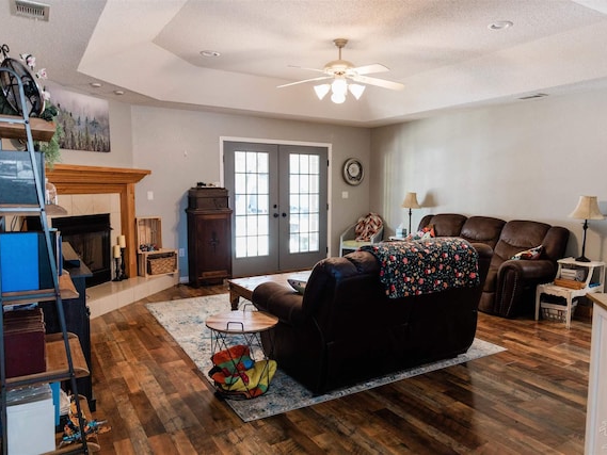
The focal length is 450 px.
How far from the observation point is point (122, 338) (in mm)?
4173

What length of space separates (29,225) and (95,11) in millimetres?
1467

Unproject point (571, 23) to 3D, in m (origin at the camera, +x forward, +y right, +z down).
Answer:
(3.92, 2.37, -1.80)

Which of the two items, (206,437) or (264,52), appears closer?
(206,437)

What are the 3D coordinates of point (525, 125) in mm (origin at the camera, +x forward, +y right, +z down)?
(5419, 2708, -1250)

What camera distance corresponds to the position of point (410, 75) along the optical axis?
596 centimetres

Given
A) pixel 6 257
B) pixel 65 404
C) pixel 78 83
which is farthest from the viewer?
pixel 78 83

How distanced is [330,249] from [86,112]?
4.29 metres

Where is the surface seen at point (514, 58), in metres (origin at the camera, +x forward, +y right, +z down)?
(4.68, 2.23, -1.79)

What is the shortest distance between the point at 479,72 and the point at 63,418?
5113 millimetres

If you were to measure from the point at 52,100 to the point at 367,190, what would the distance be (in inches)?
198

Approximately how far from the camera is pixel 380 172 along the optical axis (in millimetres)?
7785

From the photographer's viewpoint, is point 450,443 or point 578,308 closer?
point 450,443

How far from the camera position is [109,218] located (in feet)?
18.2

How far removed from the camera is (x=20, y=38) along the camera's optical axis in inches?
126

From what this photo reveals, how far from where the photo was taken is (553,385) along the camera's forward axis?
3165 mm

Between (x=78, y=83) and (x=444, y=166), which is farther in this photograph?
(x=444, y=166)

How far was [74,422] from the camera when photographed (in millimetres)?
2370

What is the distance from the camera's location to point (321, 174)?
756 cm

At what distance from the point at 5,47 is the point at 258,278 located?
2989 millimetres

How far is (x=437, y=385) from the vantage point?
10.4 feet

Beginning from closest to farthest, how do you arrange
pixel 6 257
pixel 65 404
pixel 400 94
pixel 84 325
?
1. pixel 6 257
2. pixel 65 404
3. pixel 84 325
4. pixel 400 94

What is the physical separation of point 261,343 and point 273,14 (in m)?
2.73
